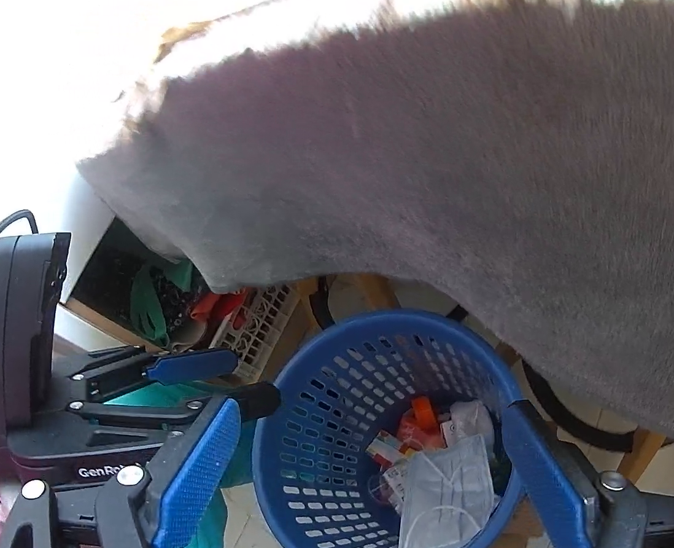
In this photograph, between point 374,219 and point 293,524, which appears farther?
point 293,524

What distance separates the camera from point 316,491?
366mm

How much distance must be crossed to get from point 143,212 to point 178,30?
0.246 metres

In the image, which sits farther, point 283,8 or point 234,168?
point 234,168

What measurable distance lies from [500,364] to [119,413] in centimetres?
25.6

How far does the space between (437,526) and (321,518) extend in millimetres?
122

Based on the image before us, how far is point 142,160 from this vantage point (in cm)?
22.4

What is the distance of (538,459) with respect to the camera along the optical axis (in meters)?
0.077

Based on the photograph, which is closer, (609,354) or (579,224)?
(579,224)

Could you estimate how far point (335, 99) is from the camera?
0.109 metres

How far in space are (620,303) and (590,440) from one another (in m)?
0.386

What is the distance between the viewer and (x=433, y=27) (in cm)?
7.0

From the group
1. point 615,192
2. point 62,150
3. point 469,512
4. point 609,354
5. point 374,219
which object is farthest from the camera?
point 62,150

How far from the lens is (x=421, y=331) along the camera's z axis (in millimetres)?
342

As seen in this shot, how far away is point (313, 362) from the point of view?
37.6cm

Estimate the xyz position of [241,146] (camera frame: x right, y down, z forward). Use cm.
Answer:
(-4.6, -6.0, 16.9)

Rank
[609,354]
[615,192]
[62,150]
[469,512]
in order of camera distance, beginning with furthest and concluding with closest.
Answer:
[62,150] → [469,512] → [609,354] → [615,192]

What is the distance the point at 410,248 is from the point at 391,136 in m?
0.091

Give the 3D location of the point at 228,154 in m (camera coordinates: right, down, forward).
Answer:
(-0.056, -0.061, 0.182)

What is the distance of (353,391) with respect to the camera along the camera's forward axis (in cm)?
42.9

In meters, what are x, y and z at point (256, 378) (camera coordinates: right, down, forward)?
(-0.178, 0.223, 0.788)

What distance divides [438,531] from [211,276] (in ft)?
1.126

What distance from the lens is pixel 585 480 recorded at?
6.1cm
